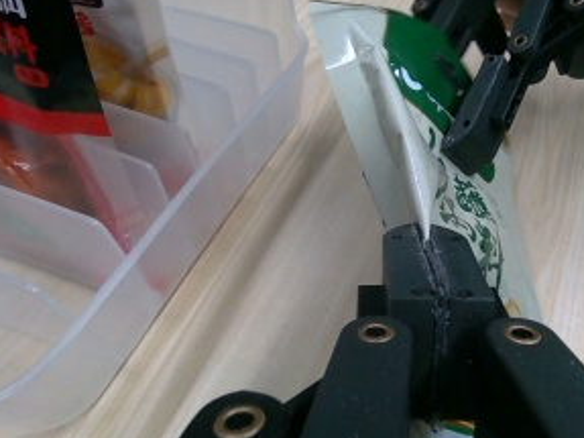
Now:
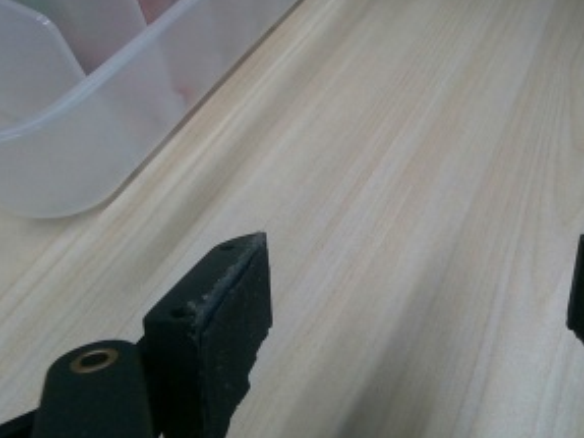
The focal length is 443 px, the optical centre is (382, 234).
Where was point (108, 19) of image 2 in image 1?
[90, 247]
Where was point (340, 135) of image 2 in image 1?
[308, 295]
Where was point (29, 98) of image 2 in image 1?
[23, 320]
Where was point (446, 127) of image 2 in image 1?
hidden
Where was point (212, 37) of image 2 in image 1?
[183, 236]
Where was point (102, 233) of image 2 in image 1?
[92, 433]
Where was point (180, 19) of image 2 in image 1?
[151, 241]
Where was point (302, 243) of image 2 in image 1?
hidden
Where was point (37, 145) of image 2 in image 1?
[28, 391]
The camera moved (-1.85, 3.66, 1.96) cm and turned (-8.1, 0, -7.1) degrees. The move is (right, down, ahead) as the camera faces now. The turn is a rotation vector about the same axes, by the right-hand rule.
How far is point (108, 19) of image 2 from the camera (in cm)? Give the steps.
Match in image 1: (90, 247)
Lens distortion: small
Corrected for the turn = (90, 247) rotated by (8.1, 0, 7.1) degrees = (91, 148)
Parallax in y = 148 − 19 = 129 px
Pixels from centre = 148 − 234 = -86 px
Depth = (focal length × move down − pixels from centre × move ahead) / parallax = (443 × 3.66 − (-86) × 1.96) / 129 = (1621.38 − (-168.56)) / 129 = 1789.94 / 129 = 13.9 cm
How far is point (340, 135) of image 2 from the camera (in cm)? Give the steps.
Match in image 1: (308, 295)
Lens distortion: small
Corrected for the turn = (308, 295) rotated by (8.1, 0, 7.1) degrees = (306, 223)
Parallax in y = 223 − 135 = 88 px
Pixels from centre = 223 − 234 = -11 px
Depth = (focal length × move down − pixels from centre × move ahead) / parallax = (443 × 3.66 − (-11) × 1.96) / 88 = (1621.38 − (-21.56)) / 88 = 1642.94 / 88 = 18.7 cm
